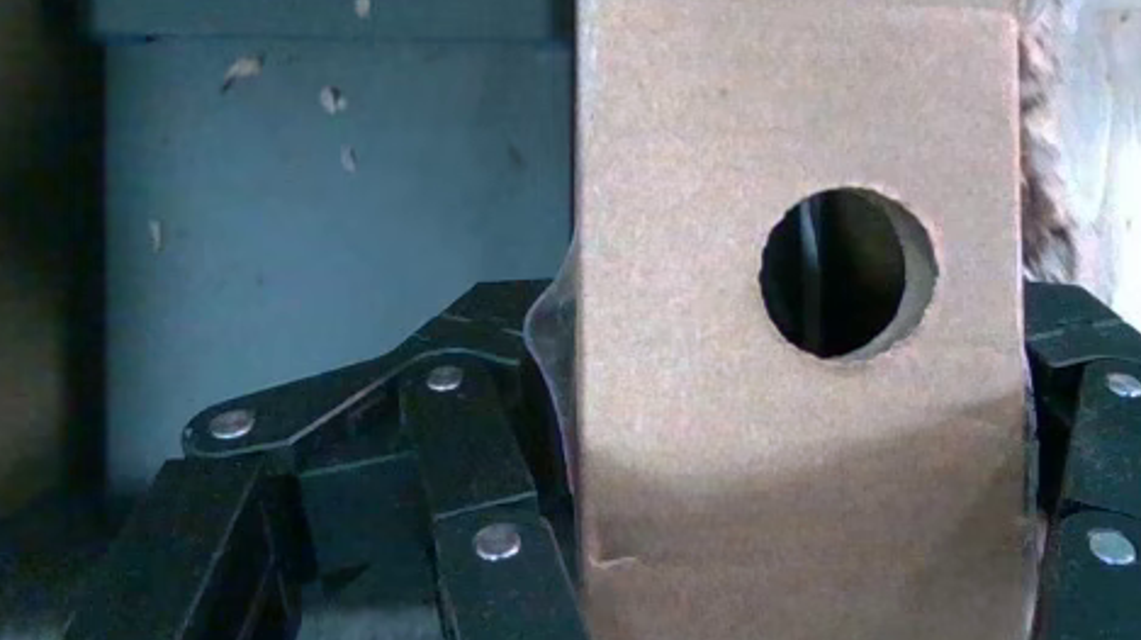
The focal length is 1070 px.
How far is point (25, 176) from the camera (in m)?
0.374
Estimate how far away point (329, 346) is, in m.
0.404
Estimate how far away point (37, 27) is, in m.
0.378
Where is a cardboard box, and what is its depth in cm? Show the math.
Pixel: (806, 524)
Edges: (580, 166), (1015, 166)
Apparent size = 1015 - 580 = 435 px
Real size ≈ 4.8 cm
Distance from the camera = focal length * real size / apparent size = 1070 * 4.8 / 435 = 11.8 cm
